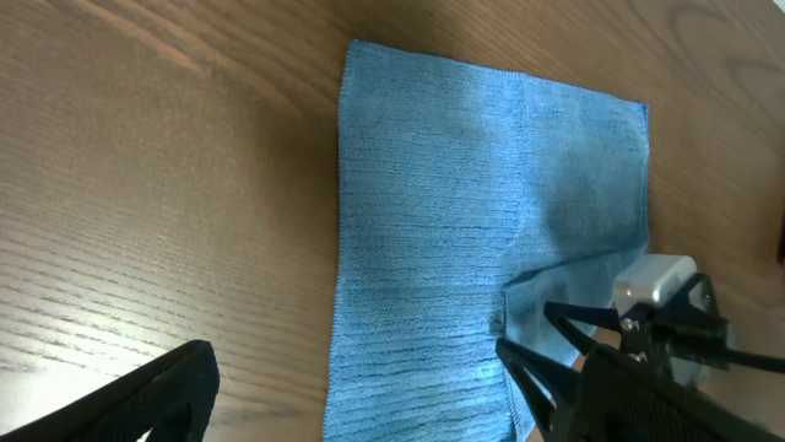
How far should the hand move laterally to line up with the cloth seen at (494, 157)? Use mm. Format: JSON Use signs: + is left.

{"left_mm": -79}

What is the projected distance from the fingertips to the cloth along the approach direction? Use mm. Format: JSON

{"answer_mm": 234}

